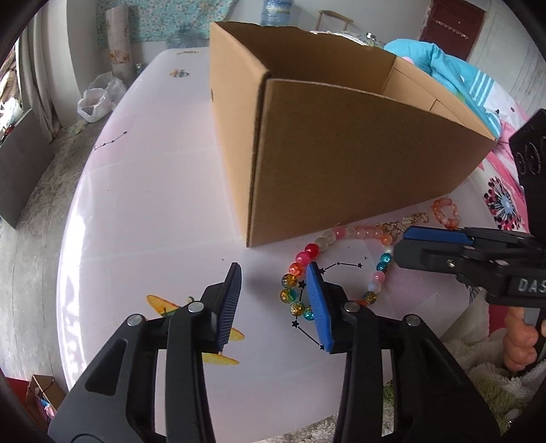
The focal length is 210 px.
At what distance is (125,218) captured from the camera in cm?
13.4

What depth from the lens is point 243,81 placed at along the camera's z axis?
6.4 centimetres

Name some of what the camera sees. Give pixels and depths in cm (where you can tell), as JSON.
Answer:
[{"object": "white table", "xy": [154, 204], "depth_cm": 14.5}, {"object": "open cardboard box", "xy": [341, 153], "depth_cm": 8.2}, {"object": "plastic bag", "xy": [97, 101]}, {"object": "orange-pink bead bracelet", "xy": [445, 211]}, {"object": "long multicolour bead necklace", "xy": [295, 269]}]

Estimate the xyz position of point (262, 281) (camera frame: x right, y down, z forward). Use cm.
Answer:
(-0.8, 4.1, 12.9)

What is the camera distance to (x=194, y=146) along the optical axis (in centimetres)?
18.4

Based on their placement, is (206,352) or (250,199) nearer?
(206,352)

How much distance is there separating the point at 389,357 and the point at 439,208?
0.571ft

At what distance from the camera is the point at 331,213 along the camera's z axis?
5.18 inches

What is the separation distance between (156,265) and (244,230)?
6.5 centimetres

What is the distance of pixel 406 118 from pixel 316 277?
3.42 inches

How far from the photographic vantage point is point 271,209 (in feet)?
0.343

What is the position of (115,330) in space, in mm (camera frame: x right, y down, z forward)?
(-103, 73, 91)

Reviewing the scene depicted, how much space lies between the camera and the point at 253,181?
8.3 centimetres

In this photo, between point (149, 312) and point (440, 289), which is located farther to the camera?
point (440, 289)

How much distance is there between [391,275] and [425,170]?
85 mm

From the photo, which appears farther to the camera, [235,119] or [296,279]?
[296,279]

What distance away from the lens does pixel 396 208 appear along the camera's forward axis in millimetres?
174

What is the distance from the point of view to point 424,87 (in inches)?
8.17
